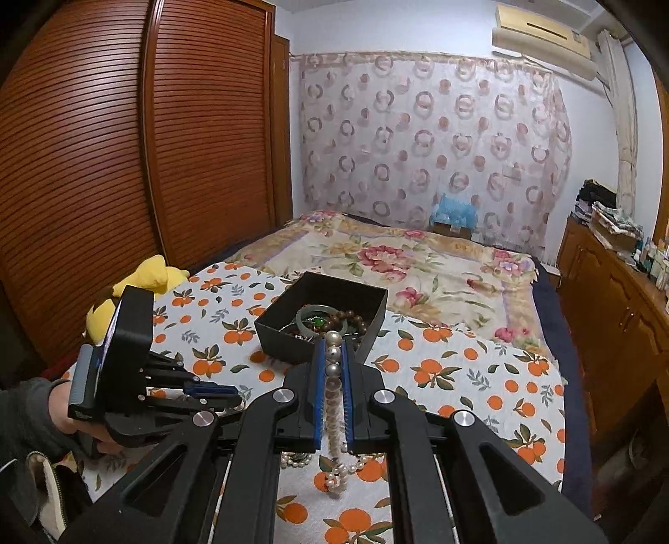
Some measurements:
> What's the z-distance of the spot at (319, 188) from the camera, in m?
2.29
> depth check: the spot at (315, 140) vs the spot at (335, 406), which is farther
spot at (315, 140)
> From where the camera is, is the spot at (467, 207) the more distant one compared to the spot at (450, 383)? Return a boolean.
True
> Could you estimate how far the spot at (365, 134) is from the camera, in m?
1.86
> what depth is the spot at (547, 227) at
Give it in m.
1.48
